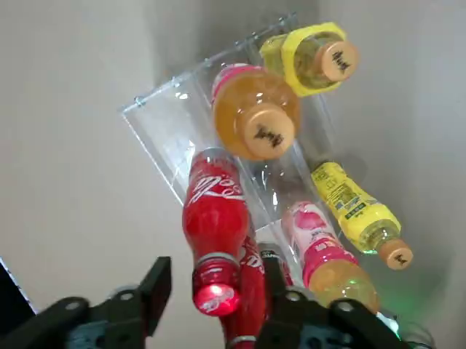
Operator: sideways + vertical offset from gripper axis to the red cap @ (215, 276)
Robot: left by 0.2 cm, then down by 0.2 cm
